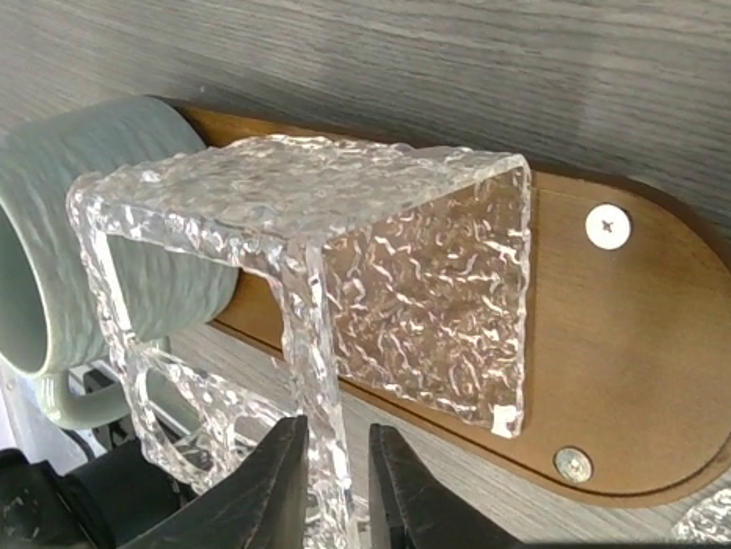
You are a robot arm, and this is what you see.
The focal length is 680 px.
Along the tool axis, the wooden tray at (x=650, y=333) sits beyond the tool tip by 3.6 cm.
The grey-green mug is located 15.4 cm from the end effector's fingertips.
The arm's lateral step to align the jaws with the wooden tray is 8.3 cm to the right.
